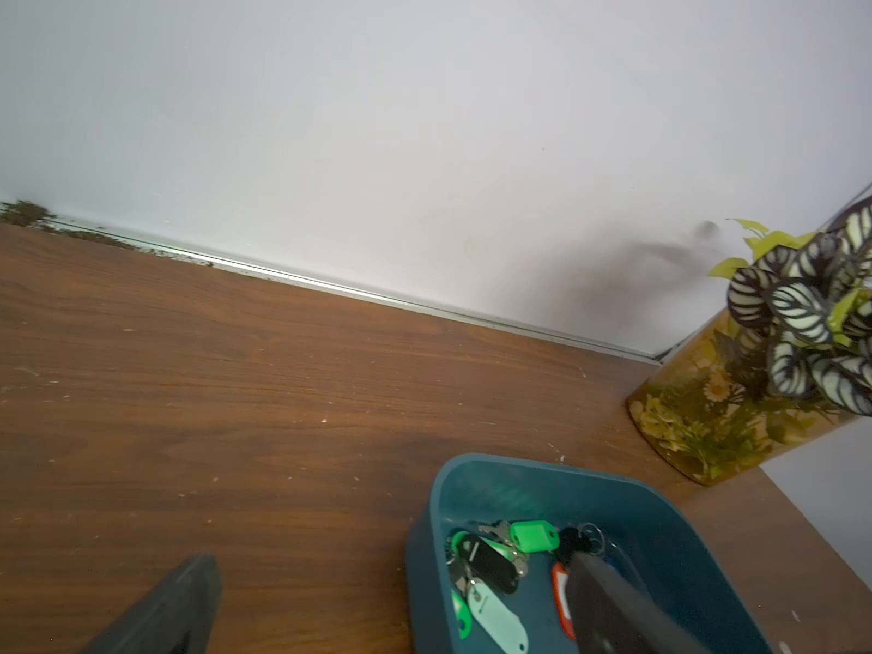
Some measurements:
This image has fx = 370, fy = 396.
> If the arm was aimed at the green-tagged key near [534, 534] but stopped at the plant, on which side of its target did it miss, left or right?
right
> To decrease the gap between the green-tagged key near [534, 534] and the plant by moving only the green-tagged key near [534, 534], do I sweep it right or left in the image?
right
